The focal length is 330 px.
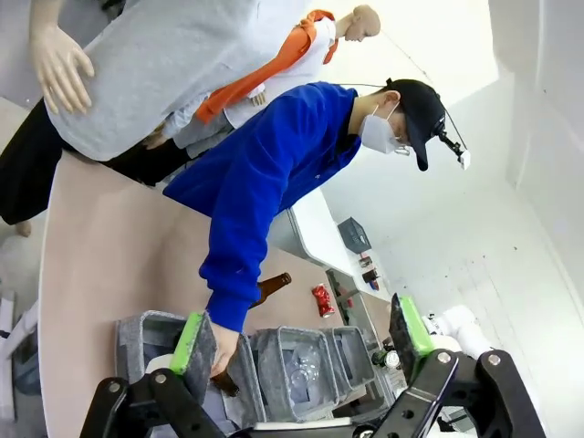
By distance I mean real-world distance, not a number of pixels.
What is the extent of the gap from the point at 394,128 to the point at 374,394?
187.3 centimetres

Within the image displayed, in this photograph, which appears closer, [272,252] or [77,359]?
[77,359]

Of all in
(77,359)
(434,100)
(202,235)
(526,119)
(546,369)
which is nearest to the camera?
(77,359)

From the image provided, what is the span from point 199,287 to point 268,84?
3.396ft

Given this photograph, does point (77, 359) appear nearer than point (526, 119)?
Yes

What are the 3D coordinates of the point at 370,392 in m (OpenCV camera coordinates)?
(0.524, 1.144, 1.993)

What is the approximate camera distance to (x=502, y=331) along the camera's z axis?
2.889m

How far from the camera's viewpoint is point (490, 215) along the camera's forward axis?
330.1 cm

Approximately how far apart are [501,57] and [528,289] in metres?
2.390

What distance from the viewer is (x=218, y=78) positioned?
0.574m

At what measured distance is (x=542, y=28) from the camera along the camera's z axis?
3.961ft

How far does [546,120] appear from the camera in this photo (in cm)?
182.5

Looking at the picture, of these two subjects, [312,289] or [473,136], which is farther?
[473,136]

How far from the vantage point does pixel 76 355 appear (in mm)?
395

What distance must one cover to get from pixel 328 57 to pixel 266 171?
3.611ft

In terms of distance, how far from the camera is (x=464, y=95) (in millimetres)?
2052

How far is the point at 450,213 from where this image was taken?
358.3 cm

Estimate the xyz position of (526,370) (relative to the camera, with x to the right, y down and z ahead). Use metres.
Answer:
(2.468, 1.544, 2.613)

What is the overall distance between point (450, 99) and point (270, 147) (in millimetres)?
2048

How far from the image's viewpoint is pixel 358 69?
4.068m

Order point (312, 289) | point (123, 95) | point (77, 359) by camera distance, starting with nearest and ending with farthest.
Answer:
point (77, 359), point (123, 95), point (312, 289)

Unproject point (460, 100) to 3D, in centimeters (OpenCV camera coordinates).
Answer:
(124.3, -91.4, 210.9)

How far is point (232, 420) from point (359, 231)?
78.55 inches
